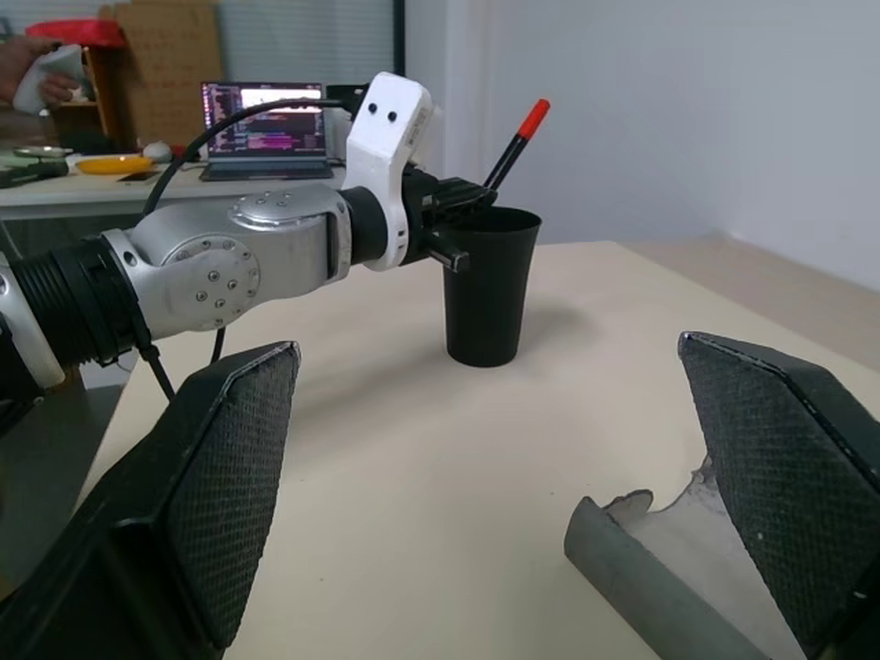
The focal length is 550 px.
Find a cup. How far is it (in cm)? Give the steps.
Pixel: (484, 294)
Edge pixels: (444, 278), (524, 293)
Apparent span = √((524 − 444)² + (293 − 278)²) = 81 px
True span ≈ 6.2 cm
Depth = focal length × true span ÷ apparent span = 550 × 6.2 ÷ 81 = 42.1 cm
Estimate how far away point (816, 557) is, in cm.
6.5
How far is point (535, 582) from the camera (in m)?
0.250
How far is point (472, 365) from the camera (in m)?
0.431
